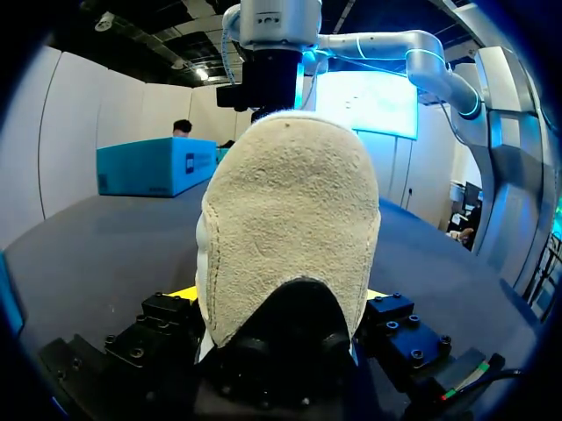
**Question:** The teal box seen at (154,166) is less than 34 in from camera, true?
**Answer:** Yes.

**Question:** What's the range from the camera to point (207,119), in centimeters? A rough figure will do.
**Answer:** 228 cm from the camera.

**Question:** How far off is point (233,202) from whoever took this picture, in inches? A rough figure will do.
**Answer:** It's about 2 in away.

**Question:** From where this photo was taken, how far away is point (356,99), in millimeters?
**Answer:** Close to 1413 mm.

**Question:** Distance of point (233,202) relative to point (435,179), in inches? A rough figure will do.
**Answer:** 114 in or so.

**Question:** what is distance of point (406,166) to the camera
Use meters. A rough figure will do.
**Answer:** Depth: 1.96 m.

